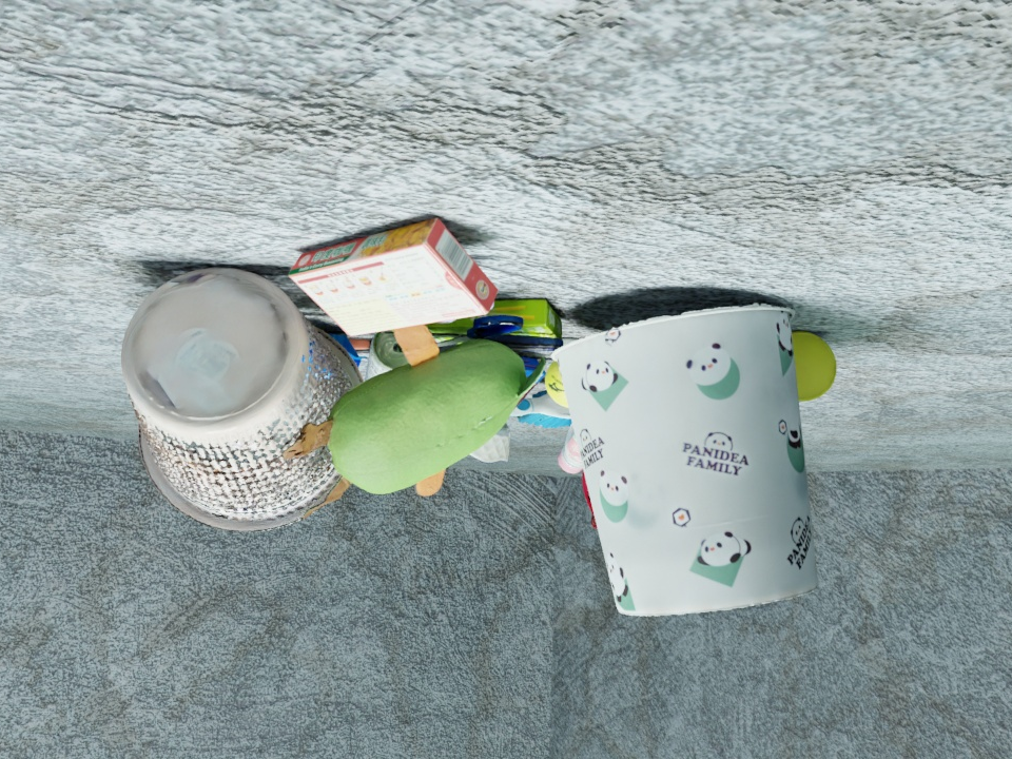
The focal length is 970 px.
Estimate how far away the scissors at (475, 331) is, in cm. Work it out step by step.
Opposite edges: (373, 337), (561, 337)
Physical size across the line of sight: about 17.6 cm
Size in pixels = 561 - 373 = 188 px
Depth = focal length * physical size / size in pixels = 970 * 17.6 / 188 = 90.8 cm
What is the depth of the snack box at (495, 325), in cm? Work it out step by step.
Opposite edges: (428, 326), (561, 329)
Physical size across the line of sight: about 12.9 cm
Size in pixels = sqrt((561 - 428)^2 + (329 - 326)^2) = 133 px
Depth = focal length * physical size / size in pixels = 970 * 12.9 / 133 = 94.1 cm
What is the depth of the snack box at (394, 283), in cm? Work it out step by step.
Opposite edges: (290, 268), (496, 294)
Physical size across the line of sight: about 15.6 cm
Size in pixels = sqrt((496 - 290)^2 + (294 - 268)^2) = 208 px
Depth = focal length * physical size / size in pixels = 970 * 15.6 / 208 = 72.8 cm
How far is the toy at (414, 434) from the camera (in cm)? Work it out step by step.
Opposite edges: (339, 475), (543, 366)
Physical size across the line of sight: about 20.6 cm
Size in pixels = sqrt((543 - 339)^2 + (475 - 366)^2) = 231 px
Depth = focal length * physical size / size in pixels = 970 * 20.6 / 231 = 86.5 cm
